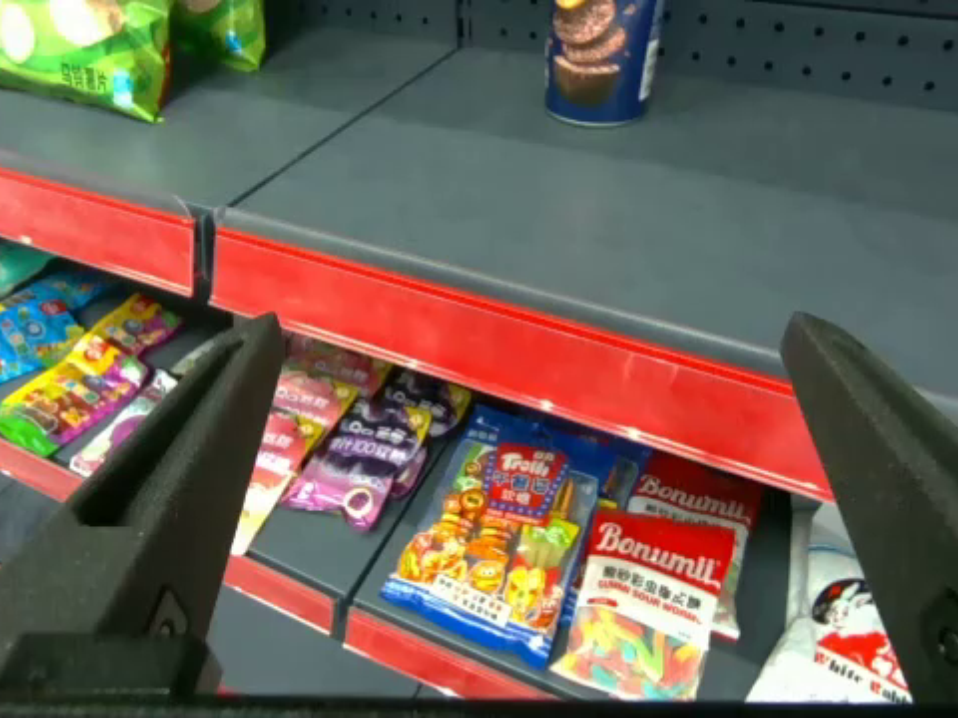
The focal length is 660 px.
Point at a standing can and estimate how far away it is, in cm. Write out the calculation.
Location: (601, 56)
Edge pixels: (547, 59), (654, 64)
Apparent span = √((654 - 547)² + (64 - 59)²) = 107 px
True span ≈ 6.3 cm
Distance from the camera = focal length × true span / apparent span = 660 × 6.3 / 107 = 38.9 cm
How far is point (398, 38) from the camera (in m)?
0.53
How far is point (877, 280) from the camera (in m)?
0.28
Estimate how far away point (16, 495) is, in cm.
116.9
